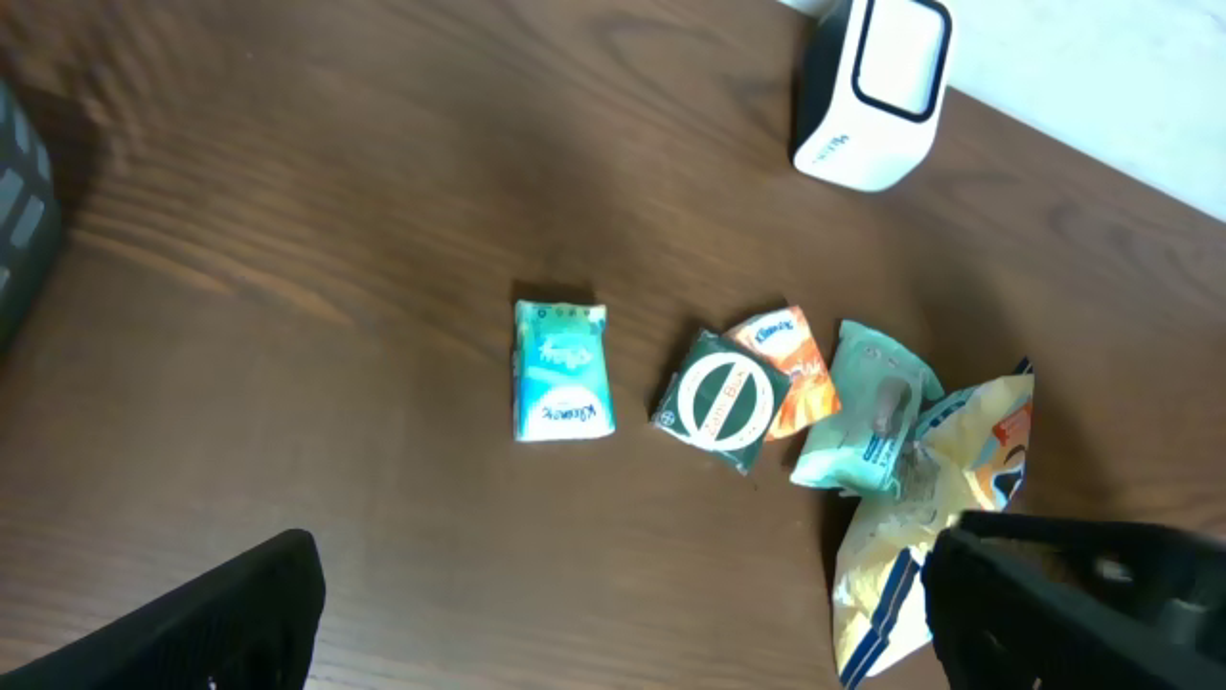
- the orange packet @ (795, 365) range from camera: 38.8 centimetres
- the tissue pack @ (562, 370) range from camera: 33.1 centimetres
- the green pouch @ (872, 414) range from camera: 39.1 centimetres
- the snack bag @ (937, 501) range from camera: 36.6 centimetres
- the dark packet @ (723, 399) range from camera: 35.7 centimetres
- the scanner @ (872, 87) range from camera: 41.6 centimetres
